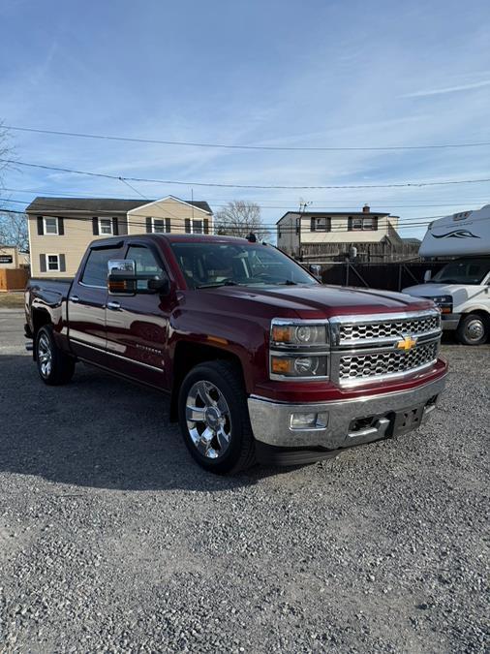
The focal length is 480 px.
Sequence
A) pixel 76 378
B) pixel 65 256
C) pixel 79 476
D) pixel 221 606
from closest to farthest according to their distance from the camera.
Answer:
pixel 221 606
pixel 79 476
pixel 76 378
pixel 65 256

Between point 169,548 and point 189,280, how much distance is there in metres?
2.22

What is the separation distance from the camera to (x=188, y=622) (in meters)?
2.21

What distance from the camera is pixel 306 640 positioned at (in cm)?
211

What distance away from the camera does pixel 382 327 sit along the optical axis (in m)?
3.41

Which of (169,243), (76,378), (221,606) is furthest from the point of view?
(76,378)

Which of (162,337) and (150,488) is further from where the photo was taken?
(162,337)

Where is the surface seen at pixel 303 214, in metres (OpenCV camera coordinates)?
(5.38, -10.32, 44.44)

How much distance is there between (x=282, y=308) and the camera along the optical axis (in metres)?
3.23

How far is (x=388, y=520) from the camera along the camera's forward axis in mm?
3121

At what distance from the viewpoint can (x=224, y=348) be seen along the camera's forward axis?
11.5ft

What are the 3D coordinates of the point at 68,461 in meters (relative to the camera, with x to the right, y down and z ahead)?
(-1.47, 1.12, 4.02)

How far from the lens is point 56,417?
5254 millimetres

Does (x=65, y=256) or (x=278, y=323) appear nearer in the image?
(x=278, y=323)

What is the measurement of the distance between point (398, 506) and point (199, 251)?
9.19 ft

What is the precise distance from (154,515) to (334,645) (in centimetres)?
147

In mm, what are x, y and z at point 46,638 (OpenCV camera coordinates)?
(-858, 1351, 2096)

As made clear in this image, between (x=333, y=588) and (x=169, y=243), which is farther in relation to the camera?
(x=169, y=243)

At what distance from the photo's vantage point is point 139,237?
496 centimetres

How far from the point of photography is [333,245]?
3362cm

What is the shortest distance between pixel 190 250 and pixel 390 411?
237cm

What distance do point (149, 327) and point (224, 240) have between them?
1.31 meters

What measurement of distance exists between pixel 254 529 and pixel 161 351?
179cm
